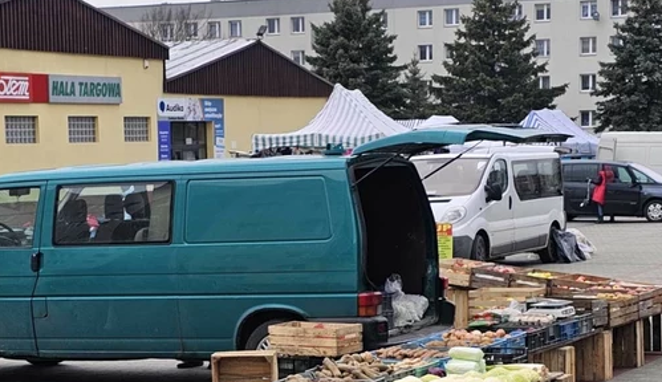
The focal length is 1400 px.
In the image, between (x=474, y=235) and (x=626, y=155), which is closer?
(x=474, y=235)

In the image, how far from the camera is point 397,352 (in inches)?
373

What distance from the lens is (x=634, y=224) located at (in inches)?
1419

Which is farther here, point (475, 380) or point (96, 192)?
point (96, 192)

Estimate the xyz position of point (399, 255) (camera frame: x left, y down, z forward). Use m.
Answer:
(-0.57, 0.53, 11.59)

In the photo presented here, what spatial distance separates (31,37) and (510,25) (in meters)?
33.0

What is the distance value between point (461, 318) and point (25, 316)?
4.06 metres

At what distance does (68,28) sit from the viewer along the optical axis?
3603cm

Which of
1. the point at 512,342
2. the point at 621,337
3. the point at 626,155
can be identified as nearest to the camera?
the point at 512,342

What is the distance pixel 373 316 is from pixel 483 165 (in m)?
12.4

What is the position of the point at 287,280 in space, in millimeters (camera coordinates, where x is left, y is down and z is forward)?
(331, 678, 10552)

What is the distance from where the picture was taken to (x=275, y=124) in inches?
1768

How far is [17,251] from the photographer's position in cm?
1149

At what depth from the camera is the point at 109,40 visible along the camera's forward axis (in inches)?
1484

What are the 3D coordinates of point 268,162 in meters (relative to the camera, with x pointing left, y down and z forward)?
(0.48, -0.22, 10.80)

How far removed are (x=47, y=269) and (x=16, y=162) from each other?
2371 cm

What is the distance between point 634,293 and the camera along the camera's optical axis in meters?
12.5

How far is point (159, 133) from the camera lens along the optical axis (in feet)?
130

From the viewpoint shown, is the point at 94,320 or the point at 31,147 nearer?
the point at 94,320

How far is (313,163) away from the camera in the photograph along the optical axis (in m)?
10.6

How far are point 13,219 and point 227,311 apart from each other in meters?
2.17

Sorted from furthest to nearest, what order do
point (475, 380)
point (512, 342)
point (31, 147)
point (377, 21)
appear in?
1. point (377, 21)
2. point (31, 147)
3. point (512, 342)
4. point (475, 380)

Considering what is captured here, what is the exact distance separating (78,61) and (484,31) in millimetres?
30717
